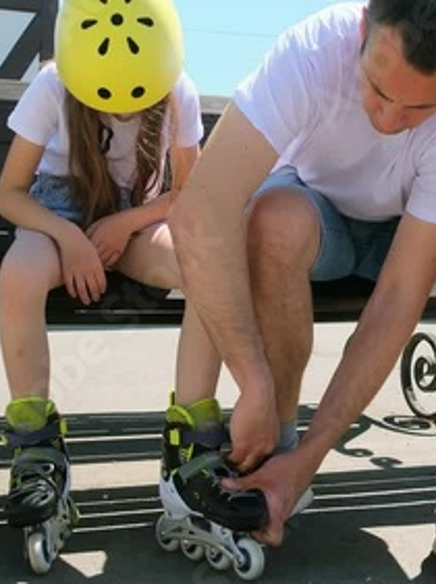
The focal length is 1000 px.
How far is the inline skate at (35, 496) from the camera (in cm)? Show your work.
Edge pixels: (22, 397), (47, 572)
Physical size ≈ 34.3 cm
Size in pixels = √((47 - 22)² + (572 - 397)²) = 177 px
Depth = focal length · physical size / size in pixels = 1000 · 34.3 / 177 = 193.8 cm
